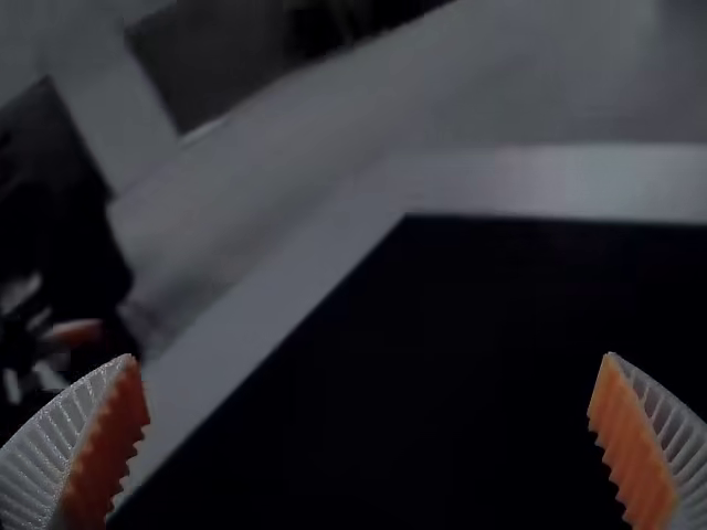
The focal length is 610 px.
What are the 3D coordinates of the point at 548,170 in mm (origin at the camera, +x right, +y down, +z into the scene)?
(344, -199, 1066)

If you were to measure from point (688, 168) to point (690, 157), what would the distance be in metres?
0.048

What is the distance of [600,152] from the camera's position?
3.431ft

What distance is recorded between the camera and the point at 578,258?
793mm

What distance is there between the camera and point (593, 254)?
30.94 inches

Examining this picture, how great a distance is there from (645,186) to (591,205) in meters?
0.105

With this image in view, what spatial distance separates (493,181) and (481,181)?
26 mm

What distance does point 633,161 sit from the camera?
971 millimetres

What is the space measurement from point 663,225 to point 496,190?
1.209 feet

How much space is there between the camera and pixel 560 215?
35.88 inches

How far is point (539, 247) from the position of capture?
85.8 cm

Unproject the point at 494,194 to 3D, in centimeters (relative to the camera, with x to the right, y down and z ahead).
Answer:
(23.7, -15.0, 106.5)

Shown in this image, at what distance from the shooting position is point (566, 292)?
74.3 centimetres

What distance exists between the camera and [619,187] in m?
0.915

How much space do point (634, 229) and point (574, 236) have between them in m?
0.095

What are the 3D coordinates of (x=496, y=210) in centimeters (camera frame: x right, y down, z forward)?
(22.8, -11.5, 100.9)

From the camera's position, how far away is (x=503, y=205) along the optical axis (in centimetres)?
101.2
